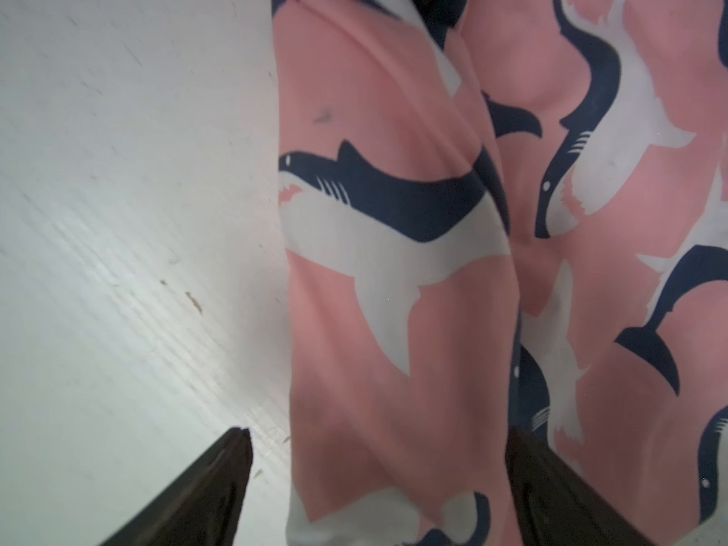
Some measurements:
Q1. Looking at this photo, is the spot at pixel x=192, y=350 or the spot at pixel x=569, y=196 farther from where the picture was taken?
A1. spot at pixel x=569, y=196

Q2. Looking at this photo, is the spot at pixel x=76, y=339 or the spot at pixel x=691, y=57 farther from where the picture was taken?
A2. spot at pixel x=691, y=57

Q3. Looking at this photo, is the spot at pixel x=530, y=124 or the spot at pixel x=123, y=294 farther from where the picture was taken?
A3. spot at pixel x=530, y=124

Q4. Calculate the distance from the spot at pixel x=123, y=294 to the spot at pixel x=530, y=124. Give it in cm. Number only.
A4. 19.2

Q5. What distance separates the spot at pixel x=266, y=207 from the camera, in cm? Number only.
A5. 13.1

